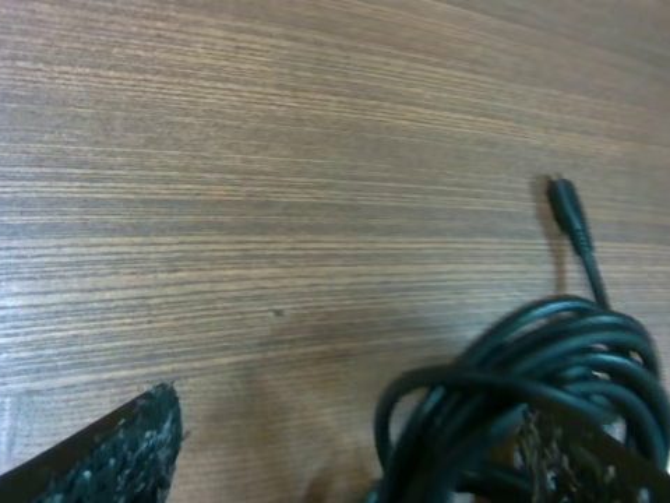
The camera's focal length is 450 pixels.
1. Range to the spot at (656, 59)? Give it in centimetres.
roughly 30.1 cm
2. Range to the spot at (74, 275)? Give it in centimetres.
roughly 15.0 cm
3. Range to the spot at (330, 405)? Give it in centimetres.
roughly 16.4 cm
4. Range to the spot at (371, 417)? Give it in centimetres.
roughly 16.7 cm
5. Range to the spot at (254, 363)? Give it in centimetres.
roughly 16.0 cm
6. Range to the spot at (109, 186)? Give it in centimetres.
roughly 16.2 cm
